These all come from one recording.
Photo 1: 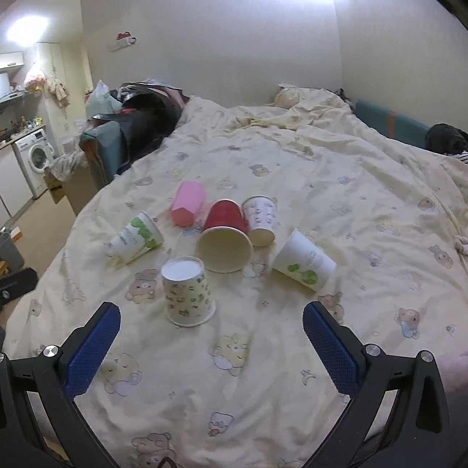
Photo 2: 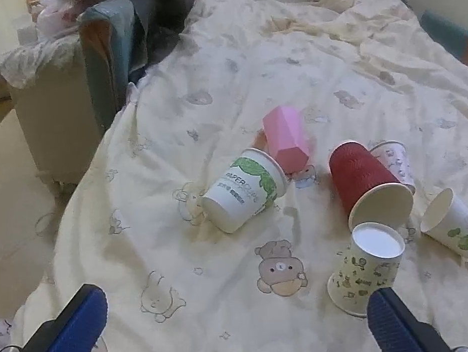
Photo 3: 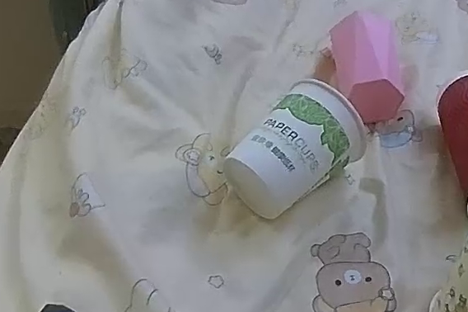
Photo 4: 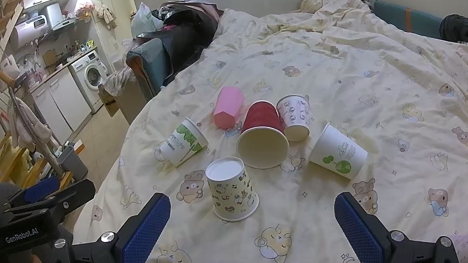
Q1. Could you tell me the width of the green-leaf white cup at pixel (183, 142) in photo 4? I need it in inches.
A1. From the image, the width of the green-leaf white cup at pixel (183, 142) in photo 4 is estimated at 2.3 in.

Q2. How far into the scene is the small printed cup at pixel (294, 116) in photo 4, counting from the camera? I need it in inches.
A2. The camera depth at the small printed cup at pixel (294, 116) in photo 4 is 14.1 in.

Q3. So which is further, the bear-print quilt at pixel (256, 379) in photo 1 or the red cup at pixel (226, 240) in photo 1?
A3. Of the bear-print quilt at pixel (256, 379) in photo 1 and the red cup at pixel (226, 240) in photo 1, the one farther from the camera is the red cup.

